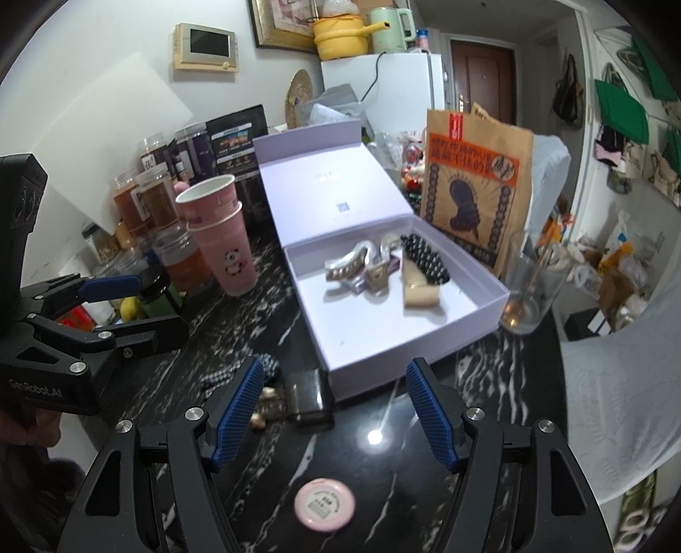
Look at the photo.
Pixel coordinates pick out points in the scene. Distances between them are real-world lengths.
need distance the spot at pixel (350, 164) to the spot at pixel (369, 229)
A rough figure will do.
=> 6 inches
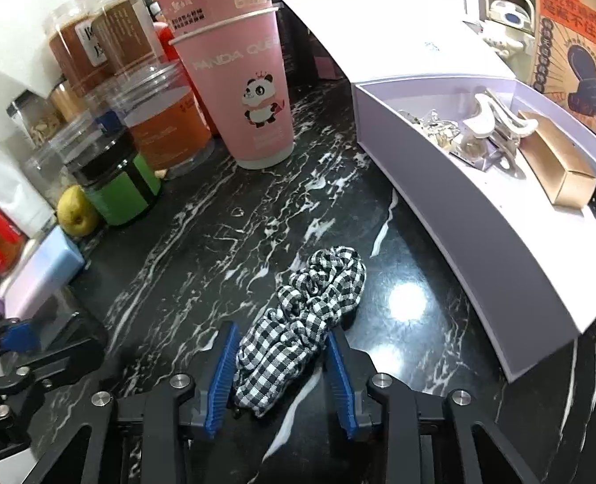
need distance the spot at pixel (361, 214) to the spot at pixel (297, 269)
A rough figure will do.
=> 2 inches
